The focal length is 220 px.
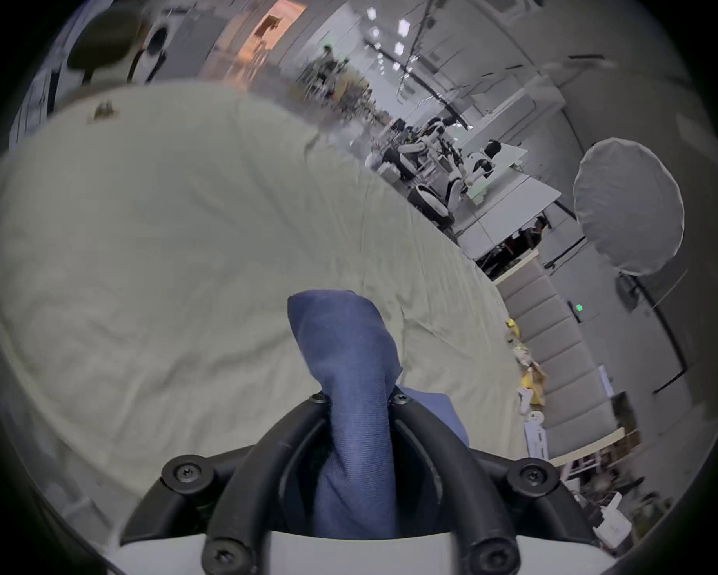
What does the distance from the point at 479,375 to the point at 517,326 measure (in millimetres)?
750

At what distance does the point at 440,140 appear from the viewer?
2.87 meters

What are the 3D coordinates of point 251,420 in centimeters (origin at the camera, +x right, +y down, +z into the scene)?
(-10.7, 13.2, 18.0)

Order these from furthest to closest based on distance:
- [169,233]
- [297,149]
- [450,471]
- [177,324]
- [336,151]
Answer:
[336,151] > [297,149] > [169,233] > [177,324] > [450,471]

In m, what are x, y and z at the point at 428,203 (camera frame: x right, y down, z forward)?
(0.907, -1.092, 2.693)

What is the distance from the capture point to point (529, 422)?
22.98 inches

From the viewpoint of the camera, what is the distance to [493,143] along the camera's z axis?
2.18 metres

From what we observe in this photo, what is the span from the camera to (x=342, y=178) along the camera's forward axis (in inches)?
25.87

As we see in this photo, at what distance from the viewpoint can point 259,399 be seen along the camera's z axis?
0.649 feet

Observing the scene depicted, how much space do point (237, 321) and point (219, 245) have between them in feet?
0.37

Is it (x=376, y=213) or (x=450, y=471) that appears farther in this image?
(x=376, y=213)

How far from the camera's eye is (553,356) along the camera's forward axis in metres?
0.77

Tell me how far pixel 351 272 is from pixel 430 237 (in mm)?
624

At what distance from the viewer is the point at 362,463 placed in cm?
6.5

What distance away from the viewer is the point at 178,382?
153 mm

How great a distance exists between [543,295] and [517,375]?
54.5 cm

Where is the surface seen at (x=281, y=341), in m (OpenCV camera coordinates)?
(-0.092, 0.065, 0.252)

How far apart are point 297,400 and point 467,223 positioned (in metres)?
4.04

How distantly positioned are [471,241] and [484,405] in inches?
126.86

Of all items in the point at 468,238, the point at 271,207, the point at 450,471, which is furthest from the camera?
the point at 468,238

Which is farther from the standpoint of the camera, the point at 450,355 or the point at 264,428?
the point at 450,355

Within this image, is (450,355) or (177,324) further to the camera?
(450,355)

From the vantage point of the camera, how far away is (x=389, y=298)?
44.7 cm
